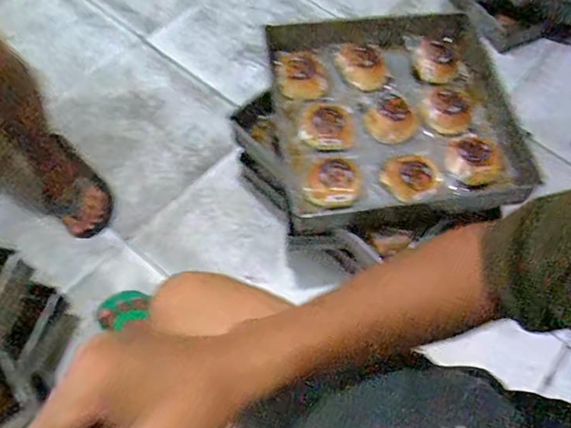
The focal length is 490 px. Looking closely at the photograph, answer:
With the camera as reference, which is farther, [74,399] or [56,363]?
[56,363]

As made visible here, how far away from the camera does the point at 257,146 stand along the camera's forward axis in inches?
35.21

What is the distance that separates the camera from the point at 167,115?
123.5 centimetres

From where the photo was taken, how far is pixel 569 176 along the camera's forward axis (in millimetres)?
1116

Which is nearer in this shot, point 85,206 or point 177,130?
point 85,206

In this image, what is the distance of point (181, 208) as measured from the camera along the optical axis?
1.092m

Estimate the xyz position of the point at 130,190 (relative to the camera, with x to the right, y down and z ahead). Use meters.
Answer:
(-0.336, -0.051, 1.105)

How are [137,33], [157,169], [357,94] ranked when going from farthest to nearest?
[137,33] → [157,169] → [357,94]

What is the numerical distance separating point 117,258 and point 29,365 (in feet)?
1.076

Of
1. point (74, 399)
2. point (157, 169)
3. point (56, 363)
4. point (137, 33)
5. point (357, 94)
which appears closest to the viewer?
point (74, 399)

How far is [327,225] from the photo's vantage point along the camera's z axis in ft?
2.622

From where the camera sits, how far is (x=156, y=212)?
1.082 m

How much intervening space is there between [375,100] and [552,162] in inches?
20.51

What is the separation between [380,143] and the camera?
0.878m

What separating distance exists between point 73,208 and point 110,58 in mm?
495

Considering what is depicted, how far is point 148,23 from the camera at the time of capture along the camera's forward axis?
146.3cm

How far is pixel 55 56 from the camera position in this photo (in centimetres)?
134.6

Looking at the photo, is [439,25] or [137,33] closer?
[439,25]

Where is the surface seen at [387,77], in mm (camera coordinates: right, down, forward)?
(200, -266, 943)

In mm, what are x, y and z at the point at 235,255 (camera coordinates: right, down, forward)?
(-103, 86, 1025)

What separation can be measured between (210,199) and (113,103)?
38.7 cm

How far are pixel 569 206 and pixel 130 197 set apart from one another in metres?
0.932

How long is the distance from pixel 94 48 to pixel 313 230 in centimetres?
91.3
